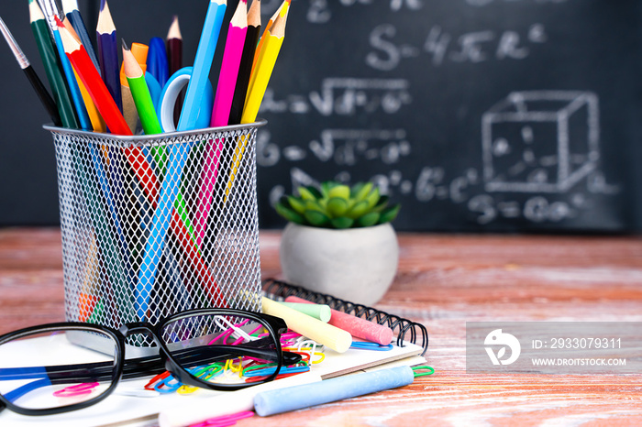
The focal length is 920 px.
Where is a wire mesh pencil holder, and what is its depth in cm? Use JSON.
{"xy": [157, 223], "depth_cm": 41.2}
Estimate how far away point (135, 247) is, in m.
0.409
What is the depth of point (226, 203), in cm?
43.4
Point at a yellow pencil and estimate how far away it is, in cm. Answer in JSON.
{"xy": [259, 88], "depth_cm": 42.3}
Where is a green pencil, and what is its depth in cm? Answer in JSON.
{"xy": [149, 117], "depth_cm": 40.5}
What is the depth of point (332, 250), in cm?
51.7
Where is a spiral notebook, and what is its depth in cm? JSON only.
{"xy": [351, 308], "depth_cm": 48.6}
